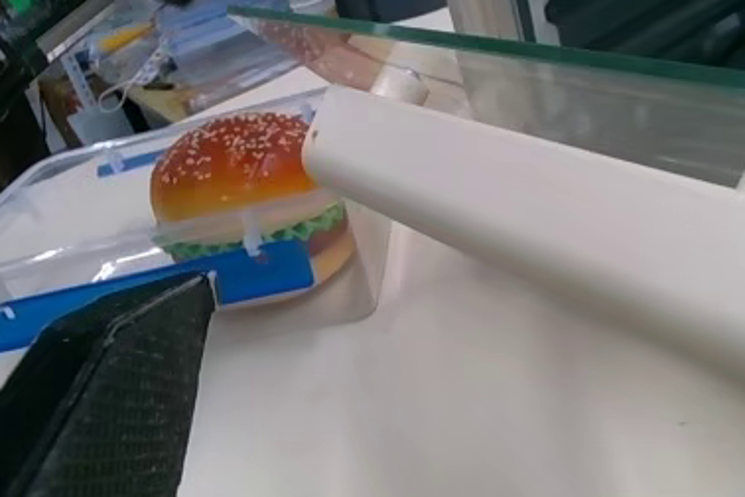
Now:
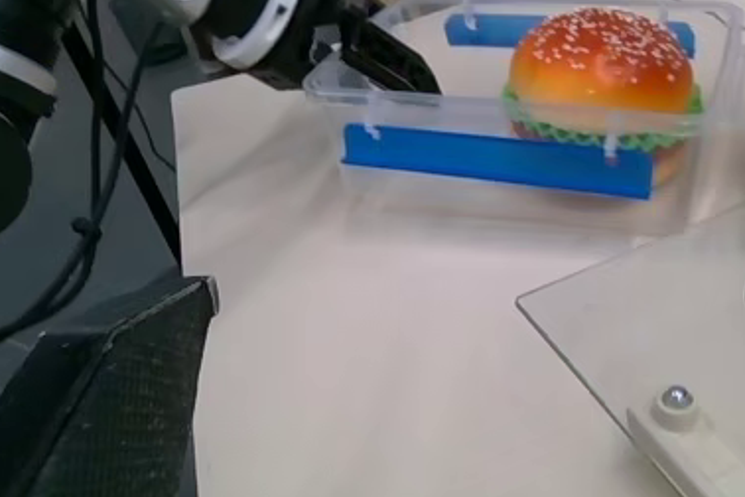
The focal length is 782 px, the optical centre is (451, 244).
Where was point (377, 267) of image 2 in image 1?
hidden
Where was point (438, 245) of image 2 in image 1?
hidden
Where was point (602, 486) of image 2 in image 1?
out of view
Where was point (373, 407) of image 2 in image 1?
out of view
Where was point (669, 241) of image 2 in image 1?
[401, 303]
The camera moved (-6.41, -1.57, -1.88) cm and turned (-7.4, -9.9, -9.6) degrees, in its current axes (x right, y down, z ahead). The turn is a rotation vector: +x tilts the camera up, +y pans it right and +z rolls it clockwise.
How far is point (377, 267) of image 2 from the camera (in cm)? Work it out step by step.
In image 1: hidden, so can't triangulate
Depth by eye ~ 39.1 cm
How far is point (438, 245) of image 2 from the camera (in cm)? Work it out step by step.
In image 1: hidden, so can't triangulate
Depth by eye ~ 39.4 cm
